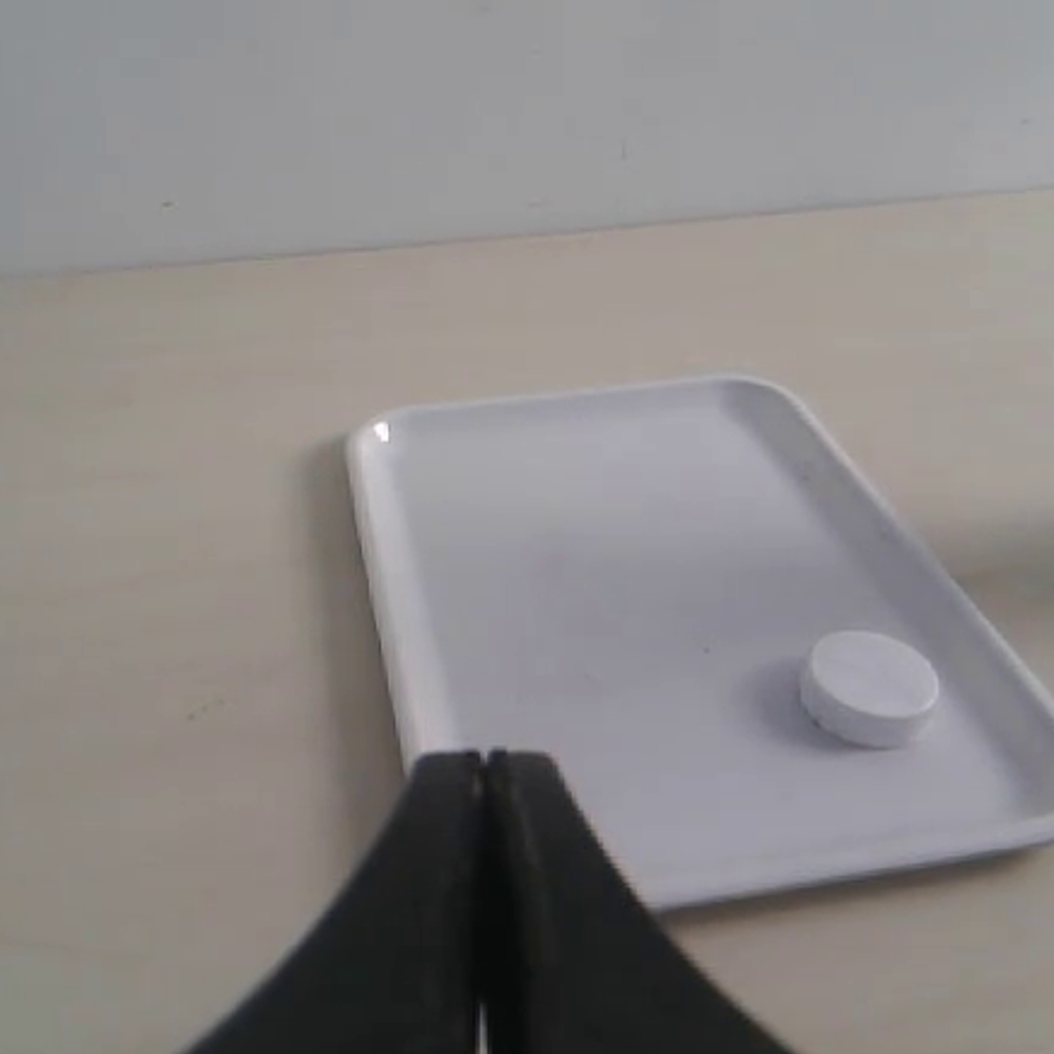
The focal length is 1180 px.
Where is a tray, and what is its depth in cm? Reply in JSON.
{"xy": [613, 572], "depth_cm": 43.2}
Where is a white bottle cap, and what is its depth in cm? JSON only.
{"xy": [869, 688], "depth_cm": 36.6}
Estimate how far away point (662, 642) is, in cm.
40.2
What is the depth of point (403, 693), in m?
0.38
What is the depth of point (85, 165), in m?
0.62
